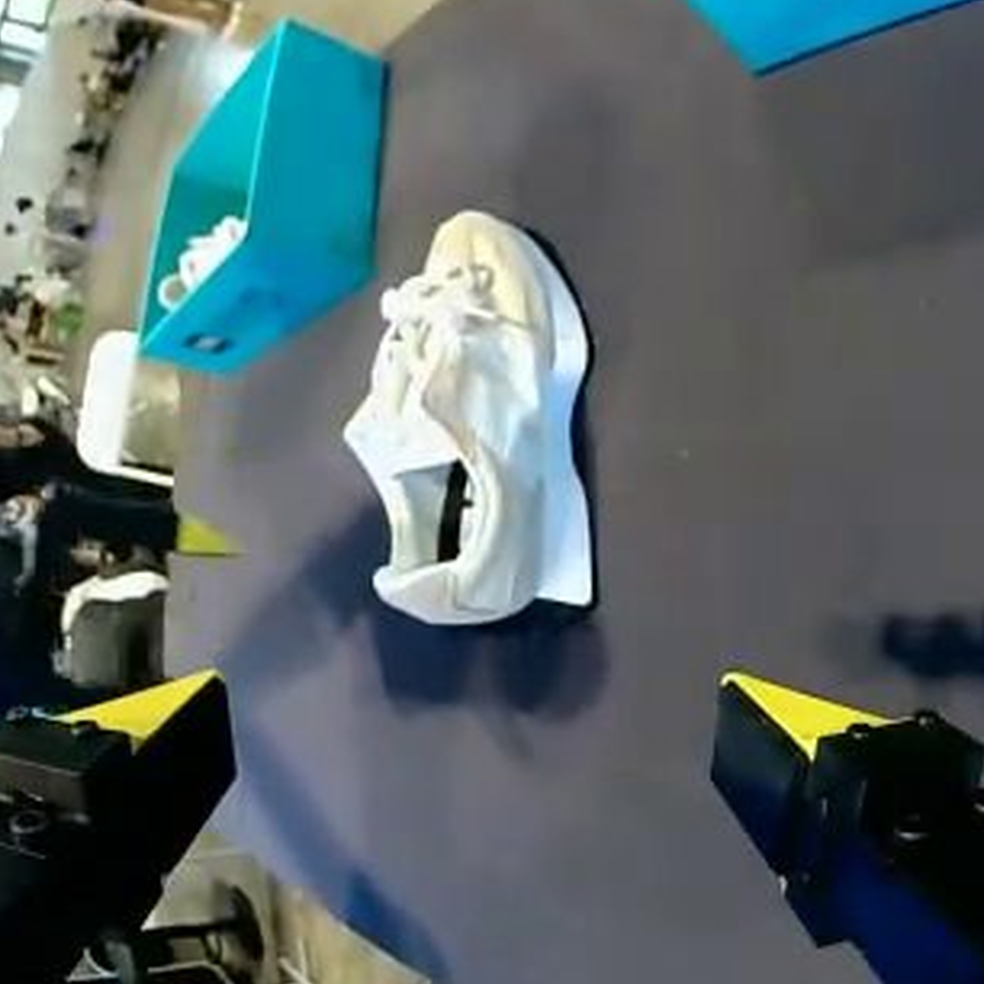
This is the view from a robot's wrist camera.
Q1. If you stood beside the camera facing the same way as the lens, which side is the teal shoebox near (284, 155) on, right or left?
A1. left

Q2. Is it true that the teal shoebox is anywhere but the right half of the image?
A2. yes

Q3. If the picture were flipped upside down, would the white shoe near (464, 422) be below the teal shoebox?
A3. no

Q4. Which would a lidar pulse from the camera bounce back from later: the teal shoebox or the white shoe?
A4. the teal shoebox

